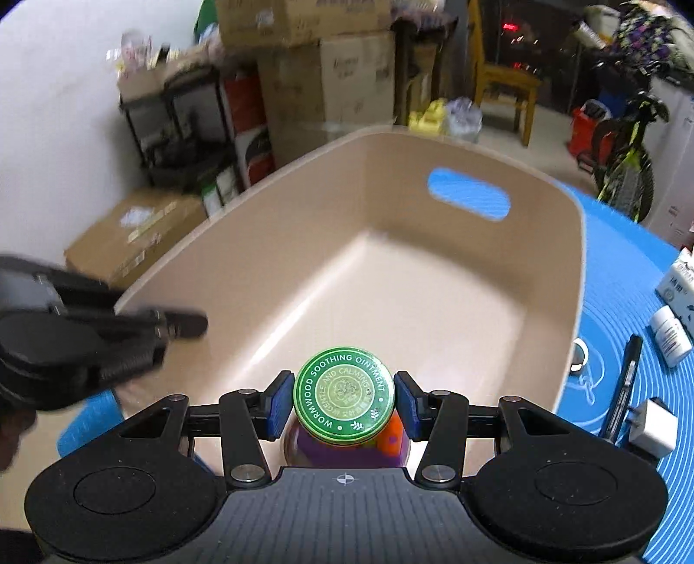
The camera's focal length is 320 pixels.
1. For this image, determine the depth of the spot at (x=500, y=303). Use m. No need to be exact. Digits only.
0.28
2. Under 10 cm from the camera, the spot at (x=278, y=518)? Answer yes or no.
yes
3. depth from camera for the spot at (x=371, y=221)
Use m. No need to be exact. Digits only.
0.33
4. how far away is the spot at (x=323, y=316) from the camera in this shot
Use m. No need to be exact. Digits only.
0.28
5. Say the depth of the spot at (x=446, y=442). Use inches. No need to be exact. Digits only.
3
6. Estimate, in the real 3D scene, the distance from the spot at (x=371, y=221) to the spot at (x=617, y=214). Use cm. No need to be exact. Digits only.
43
